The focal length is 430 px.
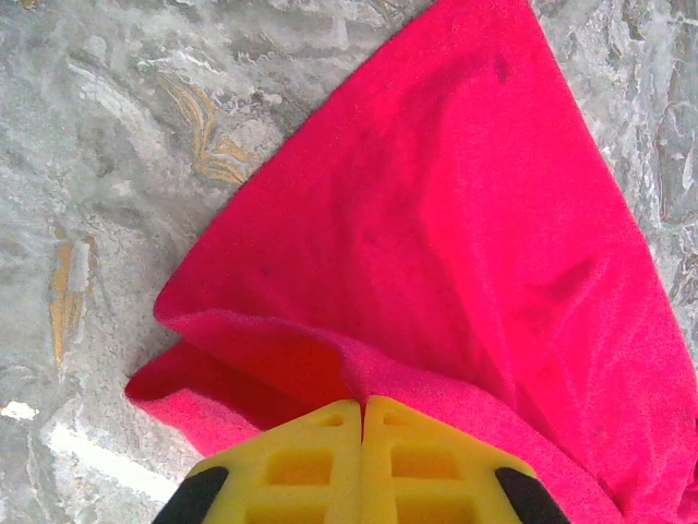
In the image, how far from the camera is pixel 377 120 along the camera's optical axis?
0.198 meters

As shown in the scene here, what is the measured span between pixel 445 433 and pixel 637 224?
0.306m

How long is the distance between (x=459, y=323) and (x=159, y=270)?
153 millimetres

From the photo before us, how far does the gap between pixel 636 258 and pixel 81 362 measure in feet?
1.093

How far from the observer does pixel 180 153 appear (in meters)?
0.167

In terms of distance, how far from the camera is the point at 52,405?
168 millimetres

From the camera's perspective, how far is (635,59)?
0.873 ft

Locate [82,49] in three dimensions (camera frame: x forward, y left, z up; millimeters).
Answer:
(146, 94, 73)

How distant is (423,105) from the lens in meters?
0.205

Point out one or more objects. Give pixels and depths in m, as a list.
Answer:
- shirt (469, 218): 0.226 m

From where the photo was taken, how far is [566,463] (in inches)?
11.88

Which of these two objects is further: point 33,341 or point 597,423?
point 597,423

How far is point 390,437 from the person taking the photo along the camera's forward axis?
0.237 ft

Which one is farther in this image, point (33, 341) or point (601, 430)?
point (601, 430)

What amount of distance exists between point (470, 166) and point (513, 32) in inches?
2.82

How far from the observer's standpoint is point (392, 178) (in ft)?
0.672

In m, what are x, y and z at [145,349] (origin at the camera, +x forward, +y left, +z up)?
(0.178, 0.087, -0.036)

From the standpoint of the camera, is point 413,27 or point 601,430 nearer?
point 413,27
